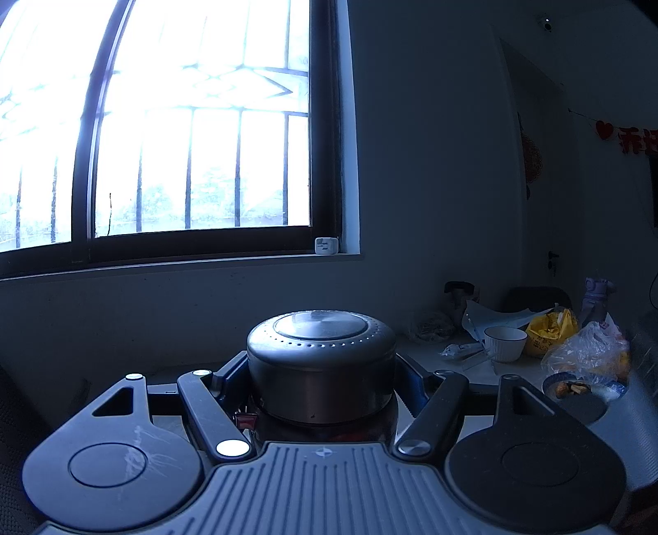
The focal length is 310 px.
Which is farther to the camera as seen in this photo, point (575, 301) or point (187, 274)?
point (575, 301)

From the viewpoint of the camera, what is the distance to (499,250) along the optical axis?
1081 mm

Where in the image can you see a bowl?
(504,338)

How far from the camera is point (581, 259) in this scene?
152.6 centimetres

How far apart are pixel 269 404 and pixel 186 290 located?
642 millimetres

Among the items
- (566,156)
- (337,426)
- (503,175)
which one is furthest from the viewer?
(566,156)

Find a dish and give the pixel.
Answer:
(576,389)

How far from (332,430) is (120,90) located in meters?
1.03

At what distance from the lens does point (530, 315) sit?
0.88 meters

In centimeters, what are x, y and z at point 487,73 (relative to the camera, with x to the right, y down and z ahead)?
(69.8, -95.5, 97.0)

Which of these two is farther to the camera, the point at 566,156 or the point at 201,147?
the point at 566,156

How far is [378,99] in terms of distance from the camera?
803 mm

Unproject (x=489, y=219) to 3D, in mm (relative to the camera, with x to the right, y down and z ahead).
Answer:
(605, -265, 1031)

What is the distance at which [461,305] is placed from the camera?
91.1 cm

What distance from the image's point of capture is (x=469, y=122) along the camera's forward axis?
3.096ft

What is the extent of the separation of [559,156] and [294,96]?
174.3 centimetres

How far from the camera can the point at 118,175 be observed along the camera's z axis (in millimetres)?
659

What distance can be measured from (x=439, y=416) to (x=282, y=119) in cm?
95.5

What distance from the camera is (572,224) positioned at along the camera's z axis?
148.3 cm
